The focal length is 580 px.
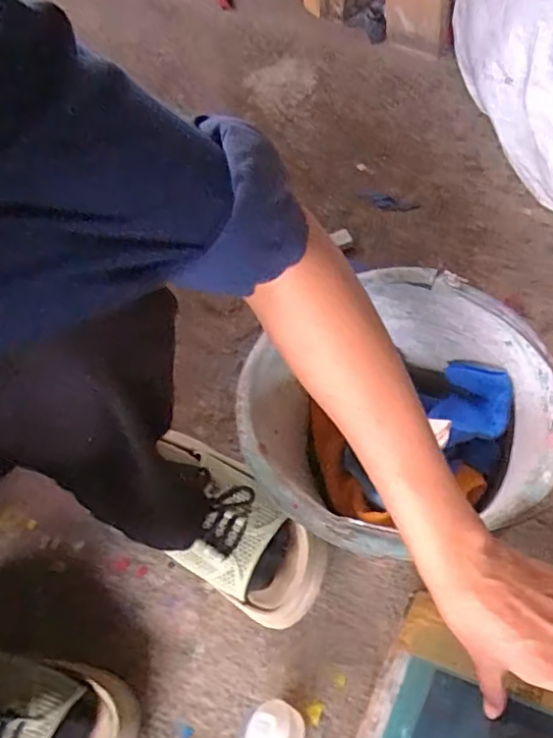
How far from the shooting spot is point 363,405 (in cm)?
31.9

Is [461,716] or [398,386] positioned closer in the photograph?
[398,386]

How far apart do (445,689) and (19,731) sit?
316 mm

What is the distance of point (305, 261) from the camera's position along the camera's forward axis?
11.66 inches

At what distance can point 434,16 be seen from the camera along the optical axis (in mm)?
872

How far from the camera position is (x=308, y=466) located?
547mm

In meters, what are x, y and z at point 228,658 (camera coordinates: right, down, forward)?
(-0.035, 0.251, 0.529)

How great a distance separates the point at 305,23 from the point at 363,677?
1008 mm

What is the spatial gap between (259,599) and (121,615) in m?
0.142

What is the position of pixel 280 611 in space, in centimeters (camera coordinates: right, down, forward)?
(0.9, 19.8, 49.0)

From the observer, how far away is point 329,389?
1.056 feet

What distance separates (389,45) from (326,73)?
0.128 meters

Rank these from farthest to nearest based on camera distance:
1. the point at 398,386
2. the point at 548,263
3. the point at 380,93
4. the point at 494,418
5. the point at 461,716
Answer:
the point at 380,93 → the point at 548,263 → the point at 494,418 → the point at 461,716 → the point at 398,386

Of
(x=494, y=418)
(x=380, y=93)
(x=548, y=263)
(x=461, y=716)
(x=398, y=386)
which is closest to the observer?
(x=398, y=386)

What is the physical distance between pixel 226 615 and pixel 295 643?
2.67 inches

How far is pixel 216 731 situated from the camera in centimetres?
50.1

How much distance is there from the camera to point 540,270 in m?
0.667

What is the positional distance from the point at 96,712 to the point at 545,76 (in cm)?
80.5

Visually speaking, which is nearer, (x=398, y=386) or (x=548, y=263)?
(x=398, y=386)

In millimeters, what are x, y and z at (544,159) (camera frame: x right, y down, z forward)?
(348, -271, 691)

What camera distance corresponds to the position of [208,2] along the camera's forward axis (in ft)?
3.718

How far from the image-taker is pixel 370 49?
0.970 meters
